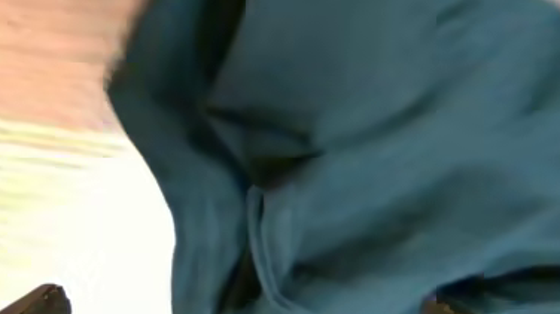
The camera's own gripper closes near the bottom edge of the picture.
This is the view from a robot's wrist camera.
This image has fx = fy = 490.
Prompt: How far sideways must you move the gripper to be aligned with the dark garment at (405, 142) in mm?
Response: right 75 millimeters

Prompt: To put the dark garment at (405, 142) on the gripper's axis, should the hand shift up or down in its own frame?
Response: down

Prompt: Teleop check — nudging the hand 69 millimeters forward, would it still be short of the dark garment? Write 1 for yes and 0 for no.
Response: 1

